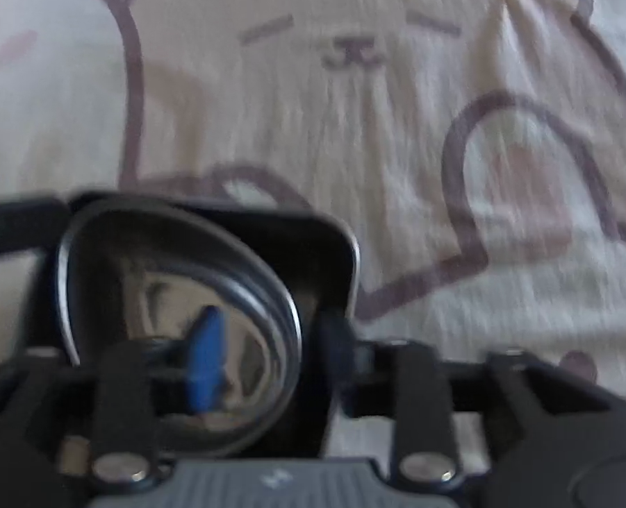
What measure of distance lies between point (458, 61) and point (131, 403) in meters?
0.266

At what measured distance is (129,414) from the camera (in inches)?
2.71

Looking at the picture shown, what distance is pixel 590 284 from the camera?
22.3 cm

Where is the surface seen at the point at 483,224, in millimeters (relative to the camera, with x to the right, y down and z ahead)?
(82, -13, 240)

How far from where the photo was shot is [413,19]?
0.946ft

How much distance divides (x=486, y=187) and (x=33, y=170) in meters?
0.260

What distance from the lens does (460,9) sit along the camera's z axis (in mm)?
288

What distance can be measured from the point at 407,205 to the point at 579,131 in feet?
0.356

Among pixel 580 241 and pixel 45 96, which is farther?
pixel 45 96

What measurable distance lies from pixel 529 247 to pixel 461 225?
3.5 cm

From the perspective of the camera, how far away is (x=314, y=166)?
260 millimetres

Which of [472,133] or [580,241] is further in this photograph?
[472,133]

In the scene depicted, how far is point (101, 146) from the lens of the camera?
280 millimetres

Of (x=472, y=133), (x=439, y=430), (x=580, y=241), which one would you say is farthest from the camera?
(x=472, y=133)

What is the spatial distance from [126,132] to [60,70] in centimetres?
8.6

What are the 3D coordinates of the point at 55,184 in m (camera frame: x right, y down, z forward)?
(-0.149, -0.038, 0.274)

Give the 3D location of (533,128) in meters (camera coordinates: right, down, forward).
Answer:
(0.119, -0.064, 0.254)

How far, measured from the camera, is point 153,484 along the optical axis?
0.056m

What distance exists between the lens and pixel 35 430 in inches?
2.60

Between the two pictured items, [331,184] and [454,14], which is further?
[454,14]

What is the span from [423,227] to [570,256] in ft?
0.247

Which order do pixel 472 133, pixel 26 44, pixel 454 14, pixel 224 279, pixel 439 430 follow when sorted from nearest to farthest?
pixel 439 430 → pixel 224 279 → pixel 472 133 → pixel 454 14 → pixel 26 44

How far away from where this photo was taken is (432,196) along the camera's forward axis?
9.77 inches
